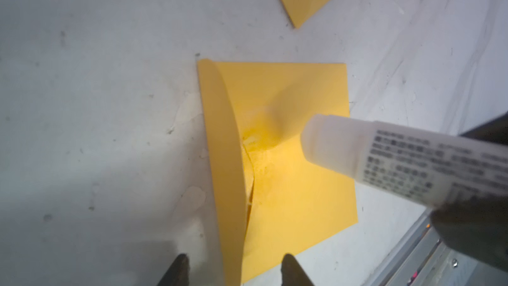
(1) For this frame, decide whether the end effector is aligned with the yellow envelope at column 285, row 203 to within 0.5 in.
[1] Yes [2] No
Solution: [2]
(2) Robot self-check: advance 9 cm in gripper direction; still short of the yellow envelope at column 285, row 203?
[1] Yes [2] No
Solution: [2]
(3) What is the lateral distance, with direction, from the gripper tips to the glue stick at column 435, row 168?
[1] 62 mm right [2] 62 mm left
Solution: [1]
